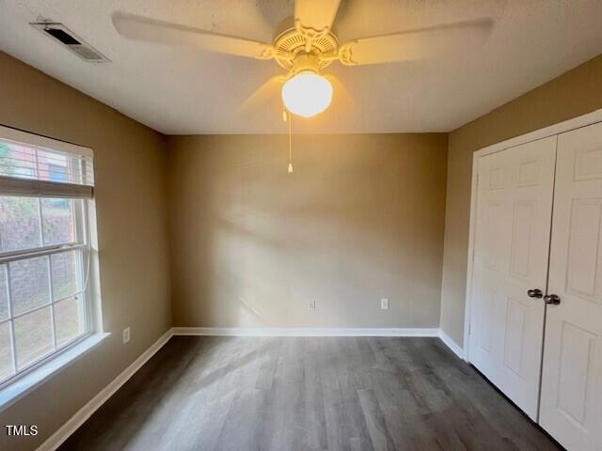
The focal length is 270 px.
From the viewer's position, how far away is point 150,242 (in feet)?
9.20

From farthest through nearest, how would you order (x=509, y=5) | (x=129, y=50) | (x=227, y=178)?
(x=227, y=178) > (x=129, y=50) > (x=509, y=5)

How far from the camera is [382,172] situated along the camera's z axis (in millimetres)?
3115

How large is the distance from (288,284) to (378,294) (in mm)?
1065

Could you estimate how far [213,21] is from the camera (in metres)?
1.20

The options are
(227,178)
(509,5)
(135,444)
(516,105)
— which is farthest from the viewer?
(227,178)

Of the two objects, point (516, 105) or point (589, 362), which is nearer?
point (589, 362)

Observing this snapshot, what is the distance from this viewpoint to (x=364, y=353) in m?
2.85

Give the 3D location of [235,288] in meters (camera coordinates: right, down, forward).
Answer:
(-0.77, 0.75, 3.23)

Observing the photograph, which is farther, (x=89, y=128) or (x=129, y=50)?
(x=89, y=128)

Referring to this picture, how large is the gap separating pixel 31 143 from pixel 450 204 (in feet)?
11.6

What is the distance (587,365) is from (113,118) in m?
3.69

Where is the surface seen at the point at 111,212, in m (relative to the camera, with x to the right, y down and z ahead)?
(-1.56, -0.10, 2.26)

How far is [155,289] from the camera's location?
2912 millimetres

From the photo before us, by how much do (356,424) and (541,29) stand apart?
249 centimetres

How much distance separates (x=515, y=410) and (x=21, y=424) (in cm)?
321

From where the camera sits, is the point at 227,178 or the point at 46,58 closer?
the point at 46,58

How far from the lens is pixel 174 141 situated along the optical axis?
10.3 feet

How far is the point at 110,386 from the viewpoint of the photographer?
2207 mm

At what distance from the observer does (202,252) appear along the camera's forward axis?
3209 millimetres

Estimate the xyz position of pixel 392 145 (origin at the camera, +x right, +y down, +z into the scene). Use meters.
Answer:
(1.04, -0.91, 3.09)

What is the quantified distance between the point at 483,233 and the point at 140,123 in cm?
338

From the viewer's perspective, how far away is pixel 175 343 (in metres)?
3.06
